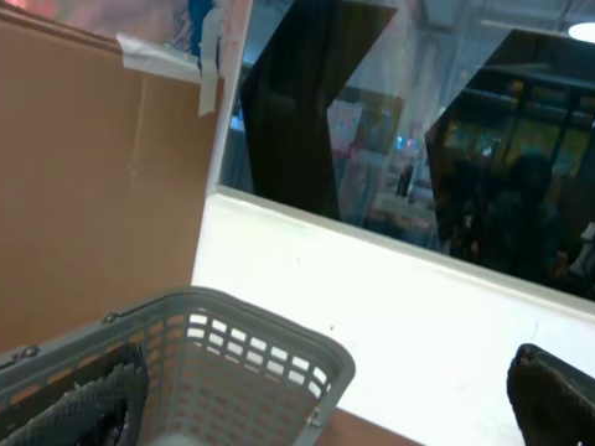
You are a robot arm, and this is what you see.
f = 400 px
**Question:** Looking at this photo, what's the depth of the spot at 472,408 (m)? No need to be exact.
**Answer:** 0.75

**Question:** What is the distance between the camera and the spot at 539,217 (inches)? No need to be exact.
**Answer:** 27

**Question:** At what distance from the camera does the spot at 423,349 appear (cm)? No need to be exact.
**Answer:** 77

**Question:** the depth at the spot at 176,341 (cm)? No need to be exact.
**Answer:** 62

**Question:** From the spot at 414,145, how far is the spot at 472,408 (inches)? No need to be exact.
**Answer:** 20

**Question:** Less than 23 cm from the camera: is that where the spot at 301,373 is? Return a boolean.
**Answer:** false

